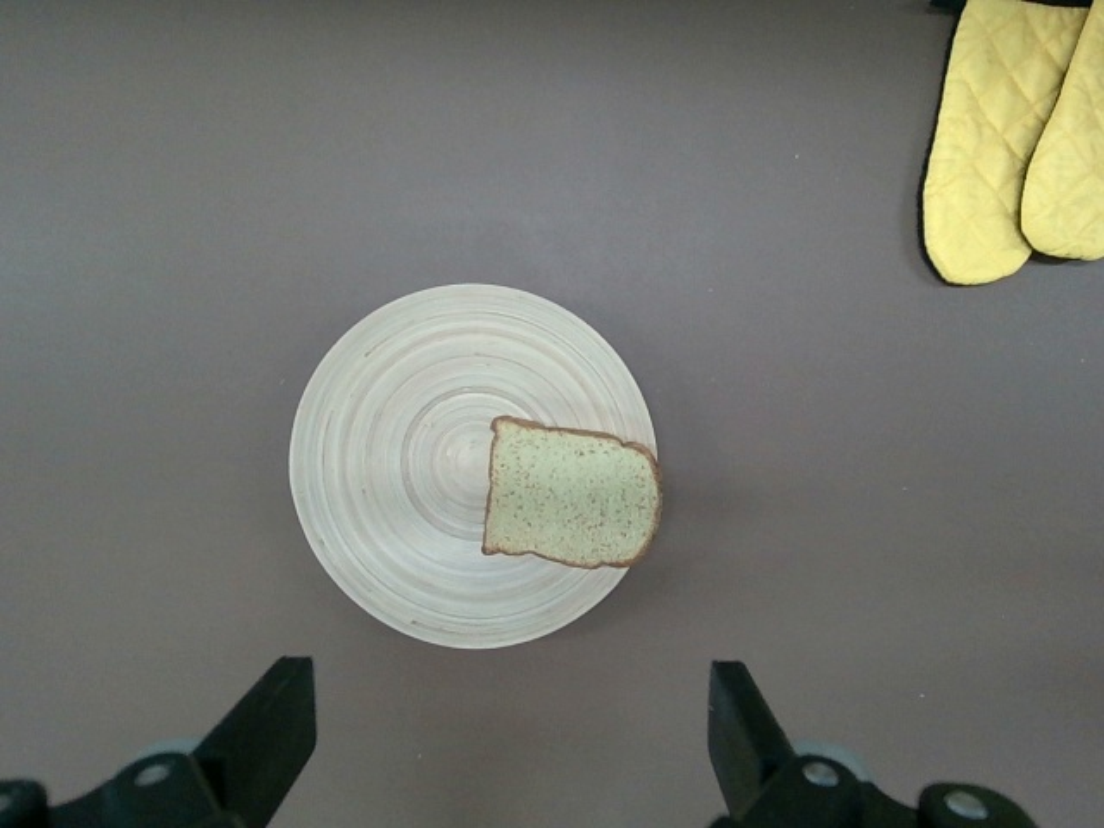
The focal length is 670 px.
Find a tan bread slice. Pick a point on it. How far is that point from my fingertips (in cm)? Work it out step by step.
Where the fingertips would meet: at (515, 674), depth ~ 16.4 cm
Tan bread slice: at (573, 499), depth ~ 53.9 cm
Ahead = object depth - fingertip depth = 53.9 - 16.4 = 37.5 cm
Right of the fingertips ~ 2.3 cm
Down from the fingertips ~ 0.0 cm
Straight-line distance = sqrt(ahead**2 + right**2 + down**2) = sqrt(37.5**2 + 2.3**2 + 0.0**2) = 37.6 cm
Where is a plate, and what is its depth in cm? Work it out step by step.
Pixel: (401, 404)
Edge pixels: (424, 641), (510, 289)
Size in the image = sqrt((510 - 424)**2 + (641 - 289)**2) = 362 px
Real size ~ 30.6 cm
Depth = focal length * real size / size in the image = 670 * 30.6 / 362 = 56.6 cm
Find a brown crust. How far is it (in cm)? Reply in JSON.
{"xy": [523, 423], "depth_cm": 54.8}
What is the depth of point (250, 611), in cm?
60.0
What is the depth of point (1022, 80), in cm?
54.6
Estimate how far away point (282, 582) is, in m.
0.598
